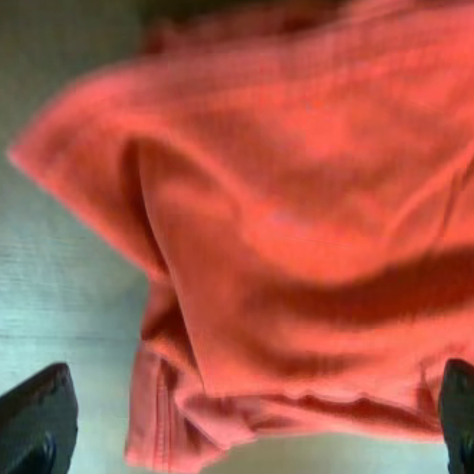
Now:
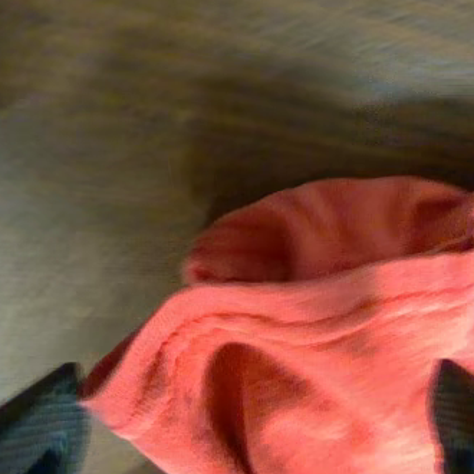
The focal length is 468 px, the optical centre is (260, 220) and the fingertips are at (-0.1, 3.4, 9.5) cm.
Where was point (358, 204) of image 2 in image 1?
[236, 25]
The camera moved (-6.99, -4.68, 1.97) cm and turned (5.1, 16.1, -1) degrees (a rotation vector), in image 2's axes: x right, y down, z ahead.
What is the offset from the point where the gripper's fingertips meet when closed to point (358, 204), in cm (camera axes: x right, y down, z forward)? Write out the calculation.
Match in image 1: (236, 25)
Lens distortion: small
Without the rotation = (236, 25) rotated by (-5.1, -16.1, 1) degrees = (105, 62)
Disparity in x = 105 - 358 = -253 px
Pixels from centre = 105 - 260 = -155 px
Depth = (focal length * move right - pixels from centre * move ahead) / disparity = (468 * (-6.99) - (-155) * 1.97) / (-253) = (-3271.32 - (-305.35)) / (-253) = -2965.97 / (-253) = 11.7 cm
Right of the camera = (x - centre x) * depth / focal length = (358 - 260) * 11.7 / 468 = 2.4 cm
Down from the camera = (y - centre y) * depth / focal length = (204 - 220) * 11.7 / 468 = -0.4 cm
From the fingertips = (right, down, depth) - fingertips = (2.4, -0.4, 11.7) - (-0.1, 3.4, 9.5) = (2.5, -3.8, 2.2) cm
Between the fingers? no
